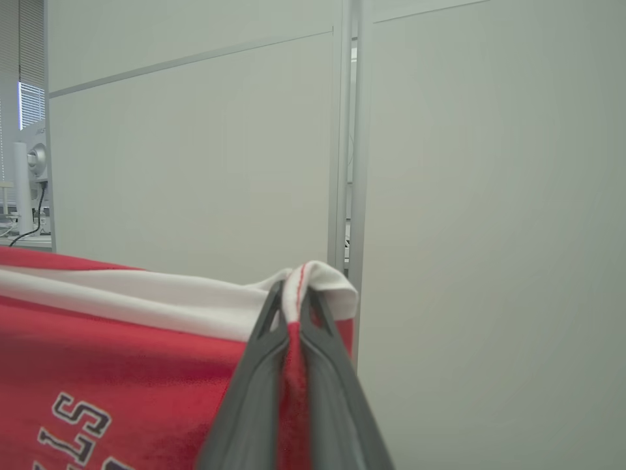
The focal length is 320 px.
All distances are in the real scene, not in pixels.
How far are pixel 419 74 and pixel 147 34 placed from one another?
65.5 centimetres

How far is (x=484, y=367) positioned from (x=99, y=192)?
102.2 centimetres

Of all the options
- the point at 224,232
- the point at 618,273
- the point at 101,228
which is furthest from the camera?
the point at 101,228

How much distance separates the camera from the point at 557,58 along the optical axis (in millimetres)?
538

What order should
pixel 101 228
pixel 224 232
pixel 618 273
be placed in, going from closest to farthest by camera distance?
pixel 618 273, pixel 224 232, pixel 101 228

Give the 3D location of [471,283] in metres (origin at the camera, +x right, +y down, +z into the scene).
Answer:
(0.296, 0.092, 0.612)

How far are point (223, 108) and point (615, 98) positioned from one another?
69.9 cm

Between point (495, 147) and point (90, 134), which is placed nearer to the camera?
point (495, 147)

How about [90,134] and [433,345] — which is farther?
[90,134]

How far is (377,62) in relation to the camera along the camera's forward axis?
0.62 metres

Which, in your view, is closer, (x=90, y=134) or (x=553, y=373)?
(x=553, y=373)

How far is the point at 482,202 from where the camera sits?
24.12 inches

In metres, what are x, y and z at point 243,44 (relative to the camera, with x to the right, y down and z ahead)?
(-0.150, -0.407, 0.708)

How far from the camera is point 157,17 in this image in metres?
0.77

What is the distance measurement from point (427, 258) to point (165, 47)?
0.77 m

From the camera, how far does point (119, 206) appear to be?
32.98 inches

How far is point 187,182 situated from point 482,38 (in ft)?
2.12

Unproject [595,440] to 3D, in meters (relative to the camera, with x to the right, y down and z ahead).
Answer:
(0.469, 0.339, 0.512)

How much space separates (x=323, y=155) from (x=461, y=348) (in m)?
0.46

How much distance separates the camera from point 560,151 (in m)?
0.56

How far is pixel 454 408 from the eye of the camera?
60.8 centimetres

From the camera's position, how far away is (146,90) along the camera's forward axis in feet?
2.64

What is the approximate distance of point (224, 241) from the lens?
74.9cm
